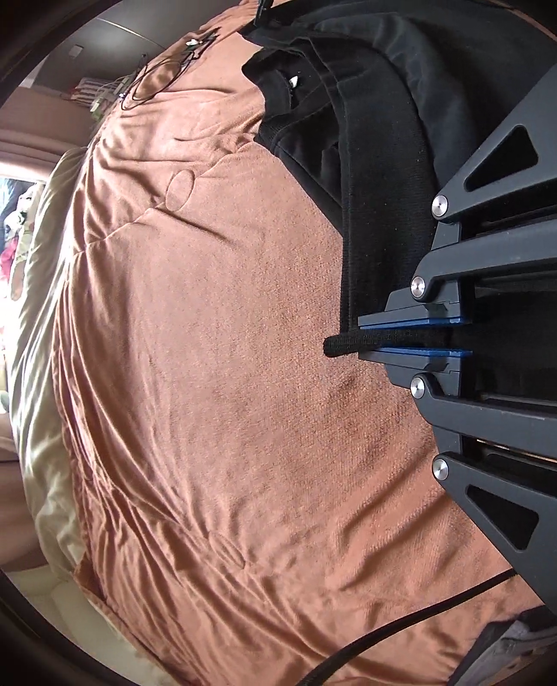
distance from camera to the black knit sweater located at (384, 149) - 12.2 cm
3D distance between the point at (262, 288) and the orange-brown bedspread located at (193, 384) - 10.7 cm
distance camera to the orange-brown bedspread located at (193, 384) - 21.7 cm
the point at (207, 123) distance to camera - 21.8 cm
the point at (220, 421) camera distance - 20.0 cm
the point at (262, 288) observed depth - 18.0 cm
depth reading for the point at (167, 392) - 23.7 cm
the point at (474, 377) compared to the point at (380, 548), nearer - the point at (474, 377)
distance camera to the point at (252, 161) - 18.7 cm
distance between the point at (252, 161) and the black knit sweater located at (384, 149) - 11.9 cm
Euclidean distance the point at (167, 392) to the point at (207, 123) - 30.7 cm
